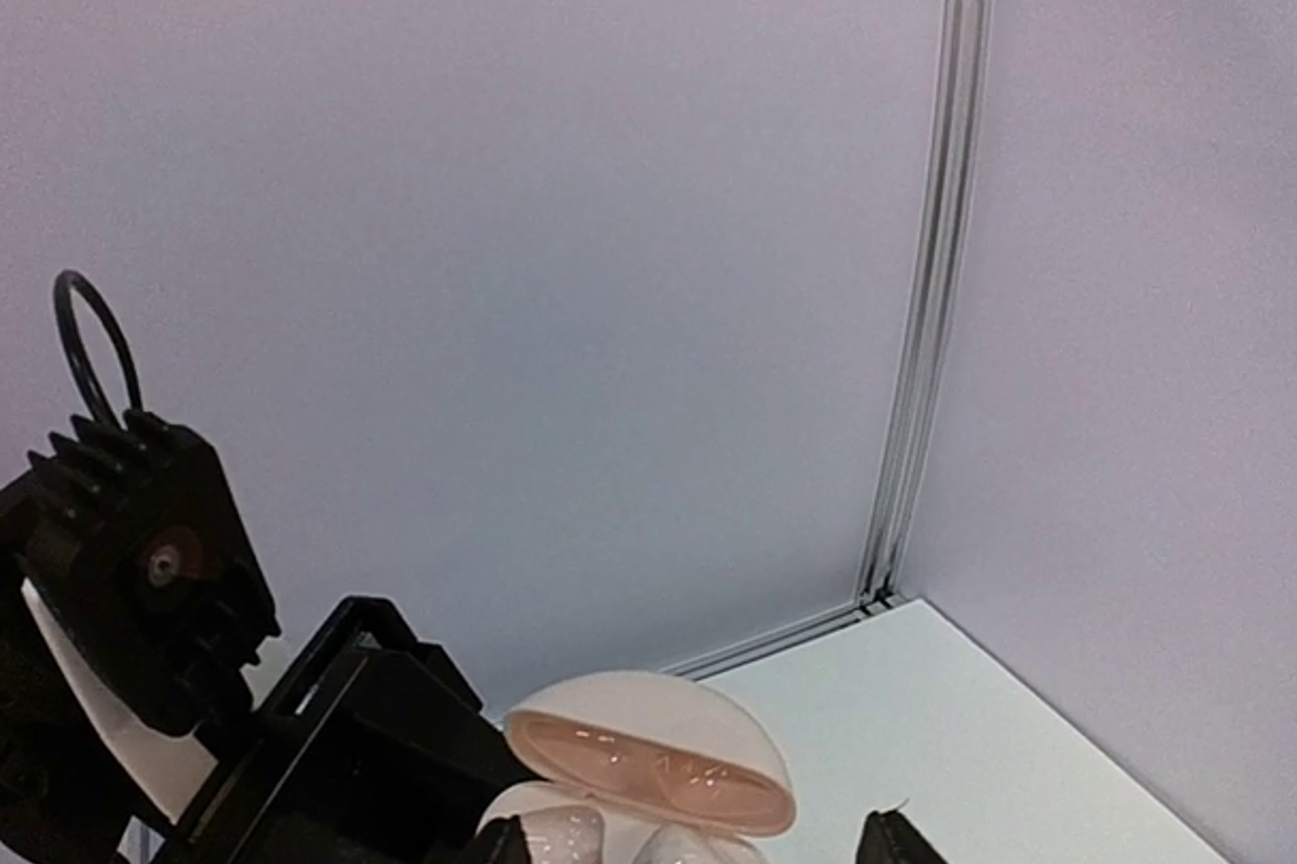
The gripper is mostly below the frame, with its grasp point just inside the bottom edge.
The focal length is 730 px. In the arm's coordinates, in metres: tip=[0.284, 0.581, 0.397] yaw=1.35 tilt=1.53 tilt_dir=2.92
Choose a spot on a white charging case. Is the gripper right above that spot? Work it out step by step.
White charging case: pixel (643, 747)
Spot straight below the gripper: (694, 860)
Gap right in the image ≈ -0.007 m
Gap up in the image ≈ 0.014 m
Image right, in the arm's axes = (cos(yaw), sin(yaw)) = (cos(1.35), sin(1.35)) = (0.219, 0.976)
Image up, in the arm's axes = (-sin(yaw), cos(yaw)) = (-0.976, 0.219)
Move = gap right × image right + gap up × image up = -0.007 × (0.219, 0.976) + 0.014 × (-0.976, 0.219) = (-0.015, -0.004) m
Goal = tip + move = (0.284, 0.581) + (-0.015, -0.004) = (0.269, 0.577) m
Distance to move = √((-0.015)² + (-0.004)²) = 0.016 m
Lined up (within 0.02 m)? 0.016 < 0.02, so yes
